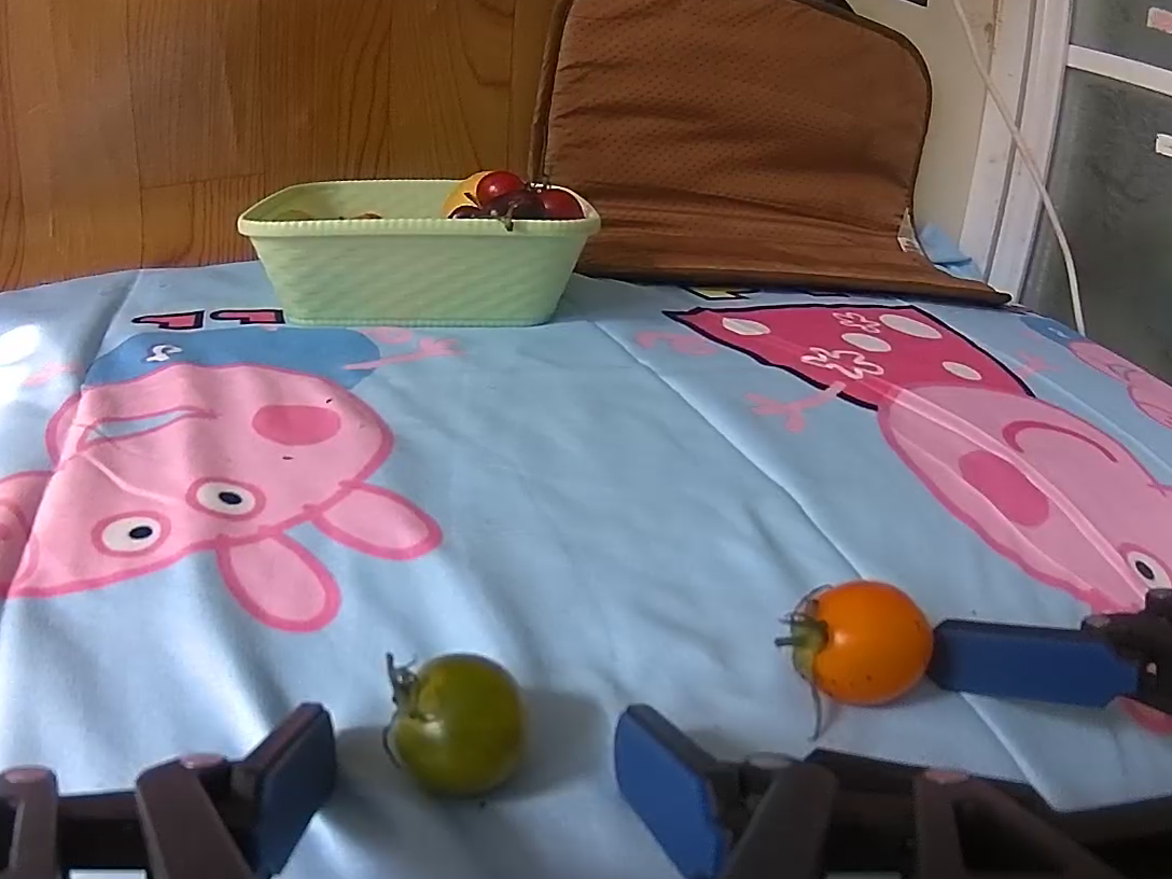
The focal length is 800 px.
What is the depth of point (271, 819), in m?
0.107
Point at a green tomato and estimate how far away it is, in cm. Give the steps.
Pixel: (457, 731)
Edges: (454, 654), (454, 795)
Apparent size = 795 - 654 = 141 px
Physical size ≈ 2.7 cm
Distance = focal length × physical size / apparent size = 800 × 2.7 / 141 = 15.3 cm
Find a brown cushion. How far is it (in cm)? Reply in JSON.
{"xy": [744, 129], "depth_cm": 55.2}
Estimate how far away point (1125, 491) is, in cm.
27.7
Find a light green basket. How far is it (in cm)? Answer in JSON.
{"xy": [409, 265], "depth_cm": 34.6}
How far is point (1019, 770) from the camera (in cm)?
16.2
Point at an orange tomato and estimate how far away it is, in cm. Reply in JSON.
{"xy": [857, 640], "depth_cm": 16.9}
